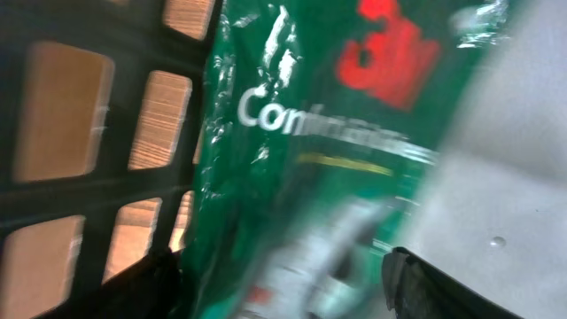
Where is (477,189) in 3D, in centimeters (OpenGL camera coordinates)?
(10.1, -1.5, -14.9)

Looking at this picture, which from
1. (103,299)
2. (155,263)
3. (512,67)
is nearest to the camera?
(103,299)

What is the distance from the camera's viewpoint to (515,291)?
0.148m

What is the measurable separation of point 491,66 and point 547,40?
23mm

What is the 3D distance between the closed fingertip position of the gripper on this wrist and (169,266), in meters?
0.037

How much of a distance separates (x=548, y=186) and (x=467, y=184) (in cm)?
3.4

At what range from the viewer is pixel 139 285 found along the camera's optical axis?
75 millimetres

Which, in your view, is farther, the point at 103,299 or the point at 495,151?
the point at 495,151

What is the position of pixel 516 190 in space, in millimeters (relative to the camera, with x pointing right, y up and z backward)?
(117, -16, -143)

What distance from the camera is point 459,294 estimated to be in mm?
63

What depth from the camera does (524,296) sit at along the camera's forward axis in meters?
0.147

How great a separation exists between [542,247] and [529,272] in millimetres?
15

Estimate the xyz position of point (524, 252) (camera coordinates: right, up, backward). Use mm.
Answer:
(122, -47, -145)

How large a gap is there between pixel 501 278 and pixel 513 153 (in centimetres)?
6.6

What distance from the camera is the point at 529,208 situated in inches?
5.59

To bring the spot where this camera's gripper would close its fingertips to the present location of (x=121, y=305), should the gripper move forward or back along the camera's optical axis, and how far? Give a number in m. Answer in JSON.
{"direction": "back", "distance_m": 0.028}

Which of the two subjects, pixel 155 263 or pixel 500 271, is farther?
pixel 500 271

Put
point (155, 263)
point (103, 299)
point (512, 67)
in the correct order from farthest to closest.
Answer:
1. point (512, 67)
2. point (155, 263)
3. point (103, 299)

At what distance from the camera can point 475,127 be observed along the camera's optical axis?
0.481 feet

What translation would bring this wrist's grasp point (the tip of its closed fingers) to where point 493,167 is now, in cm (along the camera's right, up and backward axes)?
(10.8, 3.0, -5.0)

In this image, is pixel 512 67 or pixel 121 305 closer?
pixel 121 305

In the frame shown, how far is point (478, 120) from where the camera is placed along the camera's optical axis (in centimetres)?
14.6

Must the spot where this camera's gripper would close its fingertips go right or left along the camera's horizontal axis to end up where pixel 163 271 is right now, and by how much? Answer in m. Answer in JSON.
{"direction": "left", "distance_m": 0.036}

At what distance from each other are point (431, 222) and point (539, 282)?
0.185 ft

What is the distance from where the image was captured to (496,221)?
14.8cm

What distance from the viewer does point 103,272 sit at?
0.077 metres

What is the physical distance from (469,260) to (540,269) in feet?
0.101
